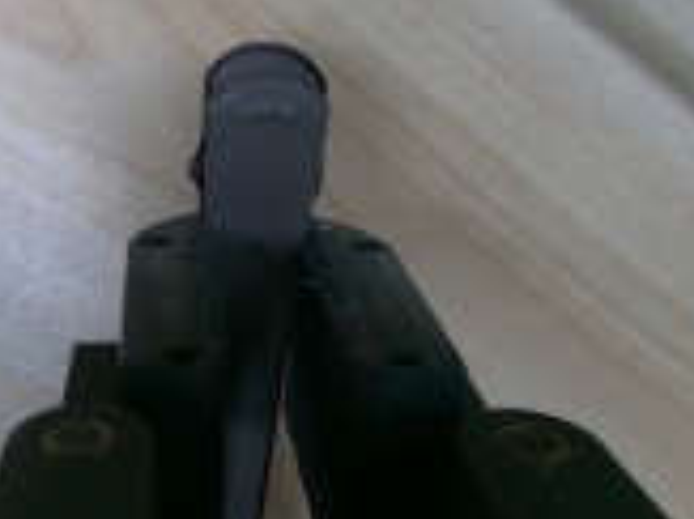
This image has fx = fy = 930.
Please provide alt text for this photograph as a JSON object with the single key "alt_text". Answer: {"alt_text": "A close view of a dark gripper with a round-ended object between its jaws, above a pale surface with a visible grain."}
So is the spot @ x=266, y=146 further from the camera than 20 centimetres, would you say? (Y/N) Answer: N.
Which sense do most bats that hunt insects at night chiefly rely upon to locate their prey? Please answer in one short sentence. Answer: They chiefly rely upon hearing, using echolocation.
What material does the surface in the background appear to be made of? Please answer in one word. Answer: Wood
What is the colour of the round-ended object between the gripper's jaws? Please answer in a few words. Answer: Dark grey
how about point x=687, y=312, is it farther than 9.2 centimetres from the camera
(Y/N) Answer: Y.
